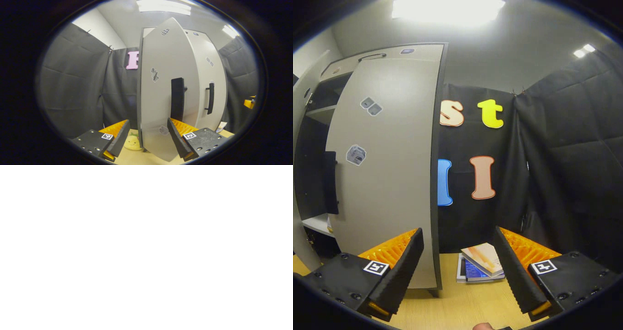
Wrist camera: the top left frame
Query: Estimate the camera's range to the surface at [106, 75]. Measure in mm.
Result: 790 mm
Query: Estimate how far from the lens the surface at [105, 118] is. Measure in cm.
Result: 74.5 cm
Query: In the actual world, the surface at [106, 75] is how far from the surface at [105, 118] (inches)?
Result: 24.6 in
